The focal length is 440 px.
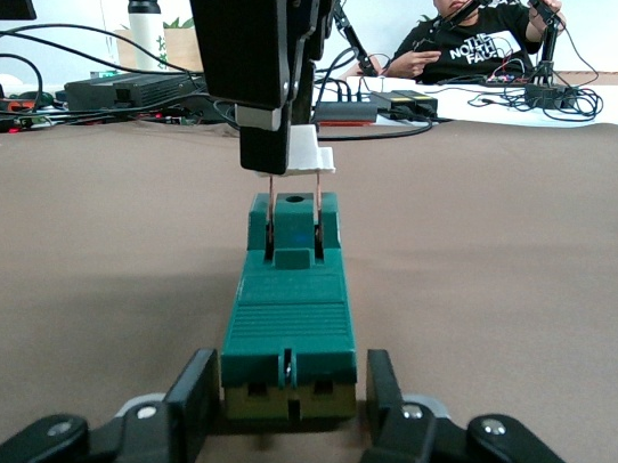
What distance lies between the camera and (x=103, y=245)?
28.5cm

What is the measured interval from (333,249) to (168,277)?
0.101m

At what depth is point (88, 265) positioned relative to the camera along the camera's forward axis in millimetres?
260

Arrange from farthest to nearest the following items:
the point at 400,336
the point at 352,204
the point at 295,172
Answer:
the point at 352,204 > the point at 295,172 > the point at 400,336

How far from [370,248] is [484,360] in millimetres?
112

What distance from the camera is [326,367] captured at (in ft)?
0.464

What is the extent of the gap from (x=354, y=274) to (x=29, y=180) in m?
0.342

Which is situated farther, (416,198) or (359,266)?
(416,198)

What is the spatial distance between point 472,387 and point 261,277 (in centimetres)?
9.1

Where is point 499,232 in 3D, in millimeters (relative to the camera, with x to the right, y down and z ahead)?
(129, 0, 294)

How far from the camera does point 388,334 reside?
7.65 inches

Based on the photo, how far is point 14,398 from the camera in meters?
0.166

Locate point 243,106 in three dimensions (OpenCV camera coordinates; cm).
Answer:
(-2.5, -4.8, 17.0)

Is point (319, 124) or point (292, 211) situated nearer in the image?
point (292, 211)

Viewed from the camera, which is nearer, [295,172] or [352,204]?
[295,172]

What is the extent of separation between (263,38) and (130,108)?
22.94 inches

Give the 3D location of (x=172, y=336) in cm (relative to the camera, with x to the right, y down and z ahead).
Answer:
(-6.0, 4.6, 19.7)

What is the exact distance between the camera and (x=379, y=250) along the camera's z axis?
272mm

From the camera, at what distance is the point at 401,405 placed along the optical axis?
118mm

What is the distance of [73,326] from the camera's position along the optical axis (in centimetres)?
20.6

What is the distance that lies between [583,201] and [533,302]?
18.1 cm

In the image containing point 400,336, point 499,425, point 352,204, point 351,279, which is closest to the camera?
point 499,425

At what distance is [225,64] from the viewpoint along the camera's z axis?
0.156 metres
